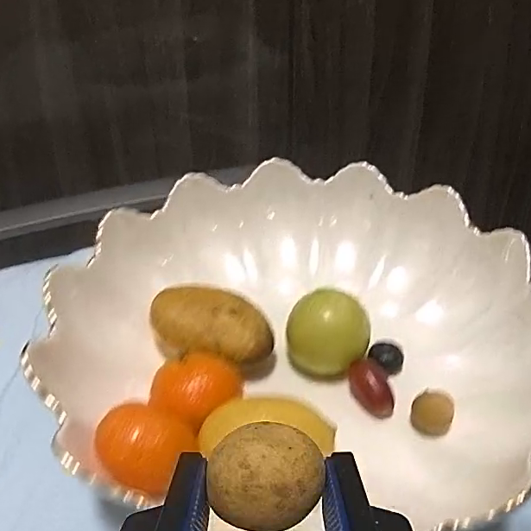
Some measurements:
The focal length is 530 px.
(1) Cropping away the half of the image without the part of the white scalloped bowl @ <445, 289>, which half would be kept, left or right?
Solution: right
(2) By the rule that equal-sized things look smaller with distance, which of two equal-sized objects at these positions would seem smallest, the brown oval fruit @ <263, 469> or the red oval fruit @ <369, 383>?
Solution: the red oval fruit
(3) Suppose a tracker confused the two and placed the red oval fruit @ <369, 383> at the brown oval fruit @ <263, 469>'s location. In the image, is its error toward the right or left?
Solution: left
(4) Ignoring the half of the frame that the part of the white scalloped bowl @ <445, 289> is missing from, which half remains to look at, left or right?
Solution: right
(5) Rotate the picture 270 degrees clockwise. Does the brown oval fruit @ <263, 469> end up above or below the red oval fruit @ <369, 383>?
Solution: below
